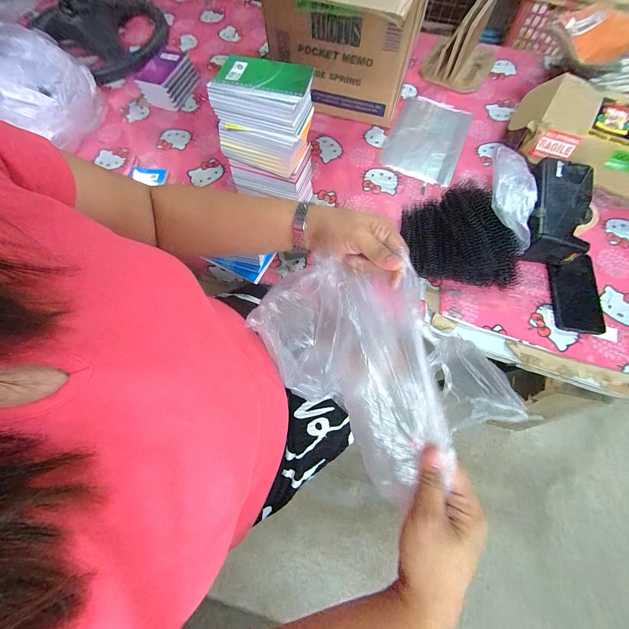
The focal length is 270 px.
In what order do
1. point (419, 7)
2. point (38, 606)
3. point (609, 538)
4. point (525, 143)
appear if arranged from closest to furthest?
point (38, 606) < point (419, 7) < point (525, 143) < point (609, 538)

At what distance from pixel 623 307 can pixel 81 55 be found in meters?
1.408

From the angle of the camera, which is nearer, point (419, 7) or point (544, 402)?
point (419, 7)

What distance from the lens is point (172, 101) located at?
26.40 inches

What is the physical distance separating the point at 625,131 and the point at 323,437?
817 mm

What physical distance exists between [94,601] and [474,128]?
0.943 m

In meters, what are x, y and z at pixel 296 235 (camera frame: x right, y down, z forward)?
(-0.022, -0.094, 0.319)

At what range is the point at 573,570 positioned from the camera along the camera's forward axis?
89.0 centimetres

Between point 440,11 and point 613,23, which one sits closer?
point 613,23

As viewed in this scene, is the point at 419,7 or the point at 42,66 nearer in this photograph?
the point at 419,7

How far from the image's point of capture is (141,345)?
0.191m

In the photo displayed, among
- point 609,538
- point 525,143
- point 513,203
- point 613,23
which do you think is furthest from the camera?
point 609,538

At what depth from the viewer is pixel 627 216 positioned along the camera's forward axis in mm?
551

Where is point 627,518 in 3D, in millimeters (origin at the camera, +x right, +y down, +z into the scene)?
(1103, 720, 939)

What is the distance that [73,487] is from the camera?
121 mm

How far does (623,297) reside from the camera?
1.617 ft

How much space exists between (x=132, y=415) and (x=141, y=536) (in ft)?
0.206

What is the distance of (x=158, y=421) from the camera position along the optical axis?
17.1 cm

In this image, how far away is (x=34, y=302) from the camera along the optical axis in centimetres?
14.1

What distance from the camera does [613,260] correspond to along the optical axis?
0.520 metres

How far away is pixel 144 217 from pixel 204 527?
31.3 cm

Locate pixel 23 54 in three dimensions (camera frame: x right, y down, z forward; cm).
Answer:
(-61.7, -55.1, 56.4)

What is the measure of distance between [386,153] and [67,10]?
924mm
